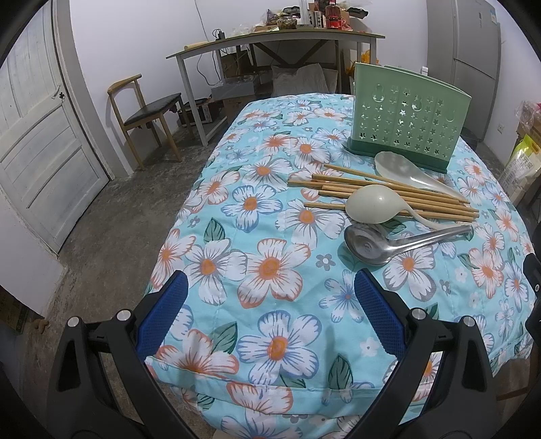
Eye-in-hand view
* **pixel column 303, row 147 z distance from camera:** 28 cm
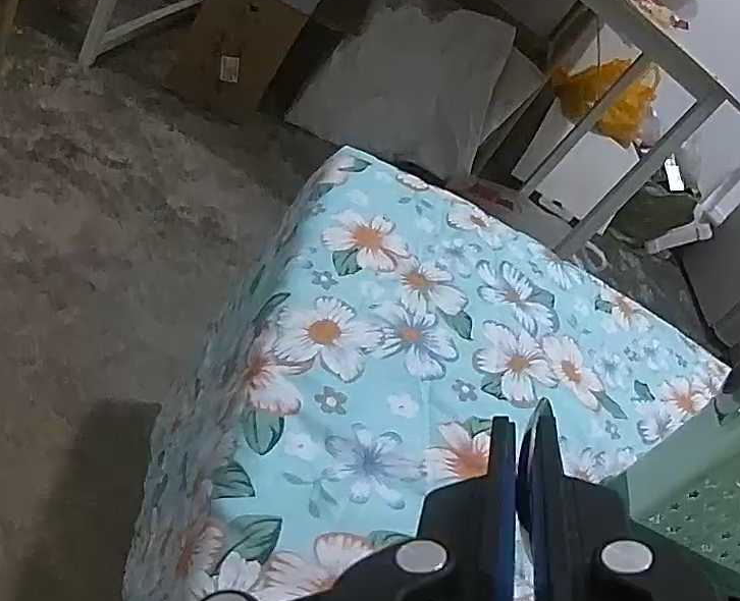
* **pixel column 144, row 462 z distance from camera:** 77 cm
